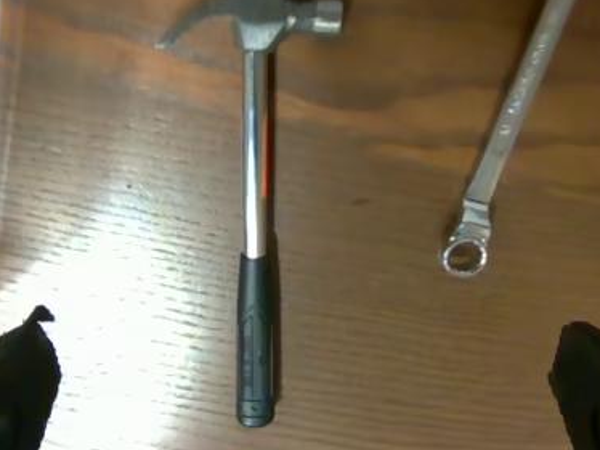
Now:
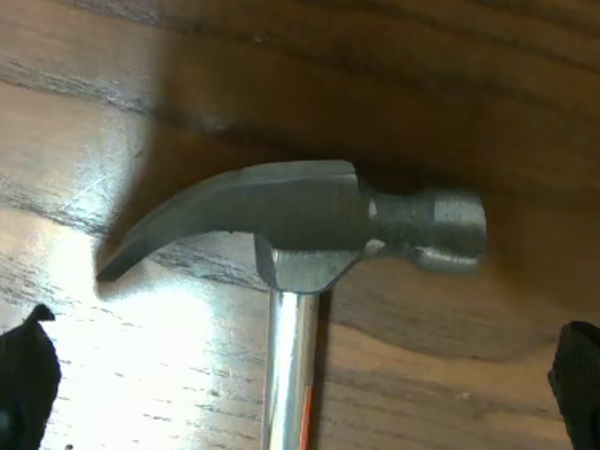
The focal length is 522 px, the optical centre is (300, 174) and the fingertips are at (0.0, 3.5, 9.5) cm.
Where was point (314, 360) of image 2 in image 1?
[267, 97]
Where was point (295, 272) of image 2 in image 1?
[253, 37]
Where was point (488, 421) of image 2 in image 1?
[369, 148]
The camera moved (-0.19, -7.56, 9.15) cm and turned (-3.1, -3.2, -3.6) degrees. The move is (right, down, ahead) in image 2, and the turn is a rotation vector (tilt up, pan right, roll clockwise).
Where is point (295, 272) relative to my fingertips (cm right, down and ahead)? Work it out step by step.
Same point in image 1: (253, 37)
Lens distortion: small
Corrected for the turn = (253, 37) rotated by (3.1, 3.2, 3.6) degrees = (291, 5)
Shift in y = 5 - 272 = -267 px
Pixels from centre = 5 - 174 = -169 px
Depth = (focal length · move down - pixels from centre · move ahead) / shift = (522 · (-7.56) - (-169) · 9.15) / (-267) = (-3946.32 - (-1546.35)) / (-267) = -2399.97 / (-267) = 9.0 cm
Right of the camera = (x - centre x) · depth / focal length = (295 - 300) · 9.0 / 522 = -0.1 cm
Down from the camera = (y - centre y) · depth / focal length = (272 - 174) · 9.0 / 522 = 1.7 cm
Offset = (right, down, depth) - fingertips = (-0.1, 1.7, 9.0) - (0.0, 3.5, 9.5) = (-0.1, -1.8, -0.5) cm
Between the fingers? no
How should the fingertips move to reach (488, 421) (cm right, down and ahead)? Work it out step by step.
Same point in image 1: (369, 148)
Lens distortion: small
Corrected for the turn = (369, 148) rotated by (3.1, 3.2, 3.6) degrees = (402, 125)
Shift in y = 125 - 421 = -296 px
Pixels from centre = 125 - 174 = -49 px
Depth = (focal length · move down - pixels from centre · move ahead) / shift = (522 · (-7.56) - (-49) · 9.15) / (-296) = (-3946.32 - (-448.35)) / (-296) = -3497.97 / (-296) = 11.8 cm
Right of the camera = (x - centre x) · depth / focal length = (488 - 300) · 11.8 / 522 = 4.2 cm
Down from the camera = (y - centre y) · depth / focal length = (421 - 174) · 11.8 / 522 = 5.6 cm
Offset = (right, down, depth) - fingertips = (4.2, 5.6, 11.8) - (0.0, 3.5, 9.5) = (4.2, 2.1, 2.3) cm
Between the fingers? no
